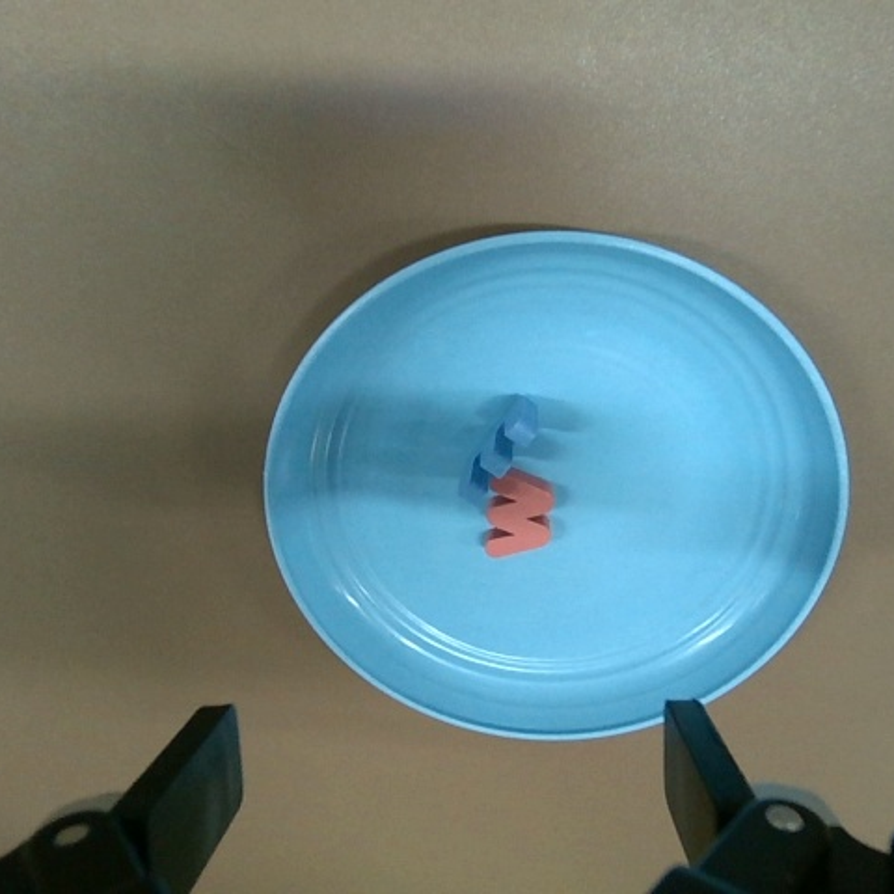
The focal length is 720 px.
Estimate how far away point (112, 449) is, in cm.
26.9
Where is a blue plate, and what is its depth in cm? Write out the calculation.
Pixel: (690, 446)
Opposite edges: (265, 485), (846, 485)
Size in the image = 846 - 265 = 581 px
Real size: about 19.5 cm
Depth = focal length * real size / size in the image = 720 * 19.5 / 581 = 24.2 cm
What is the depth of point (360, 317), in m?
0.222
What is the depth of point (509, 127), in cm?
21.7
